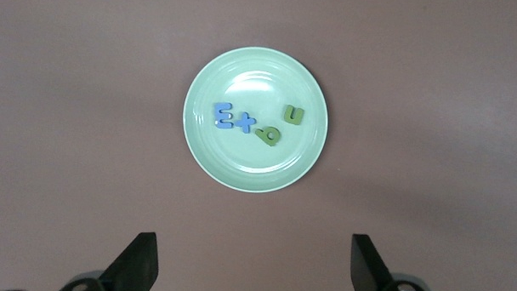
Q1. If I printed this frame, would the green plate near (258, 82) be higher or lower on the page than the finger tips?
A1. Higher

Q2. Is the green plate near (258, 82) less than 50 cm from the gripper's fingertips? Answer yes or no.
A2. Yes

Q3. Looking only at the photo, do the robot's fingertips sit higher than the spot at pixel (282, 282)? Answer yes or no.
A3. Yes

